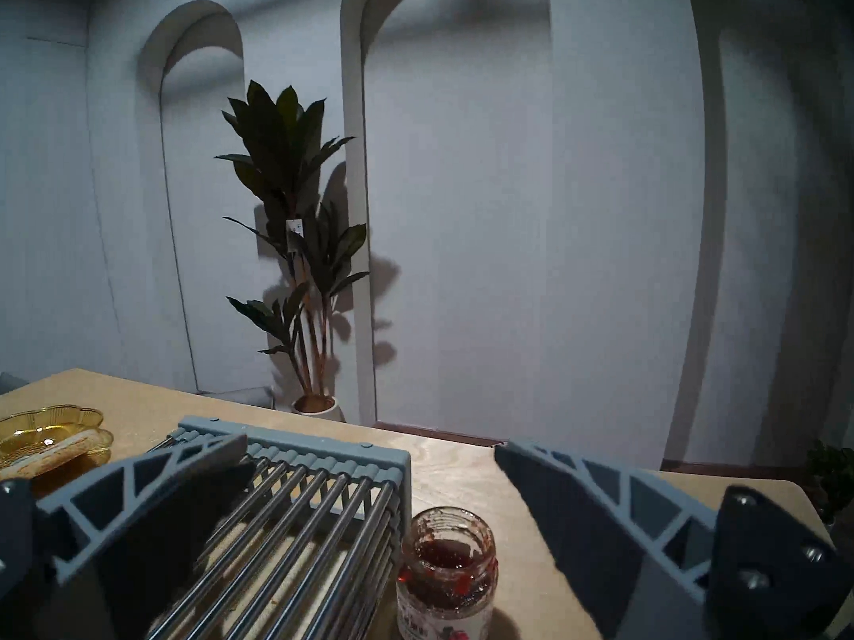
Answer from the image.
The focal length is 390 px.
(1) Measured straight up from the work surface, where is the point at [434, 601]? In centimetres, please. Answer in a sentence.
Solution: Its height is 7.0 cm.
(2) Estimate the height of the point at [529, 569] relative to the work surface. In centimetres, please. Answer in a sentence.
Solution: Its height is 0.0 cm.
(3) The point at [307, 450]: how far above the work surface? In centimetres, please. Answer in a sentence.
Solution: It's 8.4 cm up.
